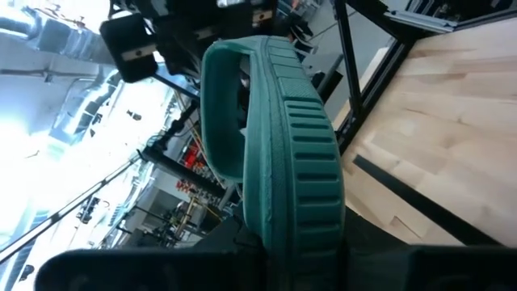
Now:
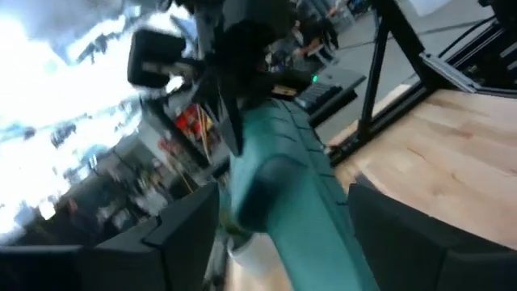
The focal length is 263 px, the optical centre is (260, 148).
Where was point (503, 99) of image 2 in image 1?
[483, 27]
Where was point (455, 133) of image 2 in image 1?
[447, 78]
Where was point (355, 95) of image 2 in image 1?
[341, 76]
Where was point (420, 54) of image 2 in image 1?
[385, 13]
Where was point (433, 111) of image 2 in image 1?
[418, 64]
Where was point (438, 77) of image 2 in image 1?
[411, 29]
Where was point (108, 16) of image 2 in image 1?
[91, 88]
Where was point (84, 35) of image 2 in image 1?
[76, 111]
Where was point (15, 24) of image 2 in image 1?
[14, 123]
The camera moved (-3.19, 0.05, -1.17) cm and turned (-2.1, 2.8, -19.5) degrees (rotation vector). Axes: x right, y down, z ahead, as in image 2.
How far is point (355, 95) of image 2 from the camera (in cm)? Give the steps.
Match in image 1: (341, 76)
Lens distortion: small
Corrected for the turn = (341, 76) rotated by (2.1, -2.8, 19.5) degrees = (349, 96)
Shift in x = 349 - 355 = -6 px, too small to triangulate
Estimated depth ~ 95.5 cm
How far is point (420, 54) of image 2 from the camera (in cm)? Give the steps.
Match in image 1: (385, 13)
Lens distortion: small
Corrected for the turn = (385, 13) rotated by (2.1, -2.8, 19.5) degrees = (410, 52)
Shift in x = 410 - 420 = -10 px
Pixels from centre = 410 - 260 = 150 px
Depth = (focal length * move right - pixels from centre * move ahead) / shift = (263 * (-3.19) - 150 * (-1.17)) / (-10) = (-838.97 - (-175.5)) / (-10) = -663.47 / (-10) = 66.3 cm
